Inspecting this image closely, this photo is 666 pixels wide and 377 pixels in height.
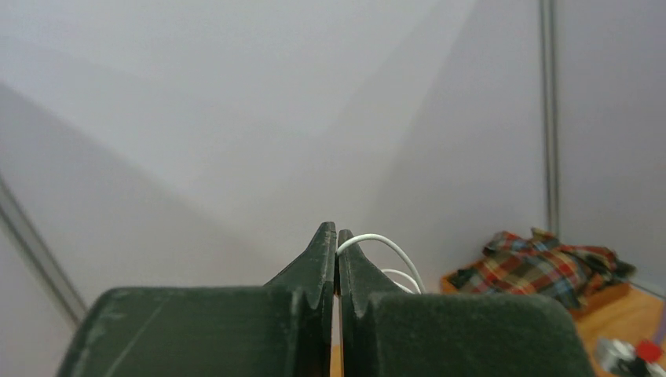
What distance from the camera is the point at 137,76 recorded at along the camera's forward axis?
584 millimetres

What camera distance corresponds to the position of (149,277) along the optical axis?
2.230ft

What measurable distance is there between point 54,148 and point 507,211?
1.075m

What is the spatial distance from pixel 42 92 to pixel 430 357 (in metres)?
0.732

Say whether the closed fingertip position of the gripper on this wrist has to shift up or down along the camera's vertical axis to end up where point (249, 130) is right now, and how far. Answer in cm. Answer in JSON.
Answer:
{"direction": "up", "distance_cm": 14.0}

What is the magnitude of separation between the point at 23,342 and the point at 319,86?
66.1cm

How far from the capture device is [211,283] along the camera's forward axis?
729mm

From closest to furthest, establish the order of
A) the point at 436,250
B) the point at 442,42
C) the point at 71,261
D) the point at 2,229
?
the point at 2,229 → the point at 71,261 → the point at 442,42 → the point at 436,250

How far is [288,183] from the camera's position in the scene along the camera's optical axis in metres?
0.732

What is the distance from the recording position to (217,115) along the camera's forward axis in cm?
64.7

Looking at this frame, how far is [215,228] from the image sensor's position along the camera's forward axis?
2.304 ft

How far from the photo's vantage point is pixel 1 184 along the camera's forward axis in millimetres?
551

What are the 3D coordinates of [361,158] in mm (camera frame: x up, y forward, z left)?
(77, 778, -52)

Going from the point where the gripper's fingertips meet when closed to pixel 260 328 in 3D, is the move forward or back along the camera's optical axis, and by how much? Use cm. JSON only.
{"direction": "back", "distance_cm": 11.7}

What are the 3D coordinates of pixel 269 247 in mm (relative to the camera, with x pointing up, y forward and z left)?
(-122, 755, 154)

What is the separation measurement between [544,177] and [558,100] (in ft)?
0.753

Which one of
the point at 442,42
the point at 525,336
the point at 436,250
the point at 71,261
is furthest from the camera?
the point at 436,250

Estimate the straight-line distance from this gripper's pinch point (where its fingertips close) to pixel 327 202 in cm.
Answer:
62.8

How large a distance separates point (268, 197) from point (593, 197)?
2.826 feet

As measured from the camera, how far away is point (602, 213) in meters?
0.900

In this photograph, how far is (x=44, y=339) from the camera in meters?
0.556

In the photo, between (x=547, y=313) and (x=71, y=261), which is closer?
(x=547, y=313)

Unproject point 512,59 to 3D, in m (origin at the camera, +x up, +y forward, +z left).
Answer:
(0.338, 0.856, -0.442)

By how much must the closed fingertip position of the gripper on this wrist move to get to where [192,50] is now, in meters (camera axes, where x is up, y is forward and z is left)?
(0.272, 0.453, 0.262)

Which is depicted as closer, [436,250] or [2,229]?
[2,229]

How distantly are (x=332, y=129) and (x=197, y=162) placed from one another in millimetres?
283

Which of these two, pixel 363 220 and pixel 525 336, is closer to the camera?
pixel 525 336
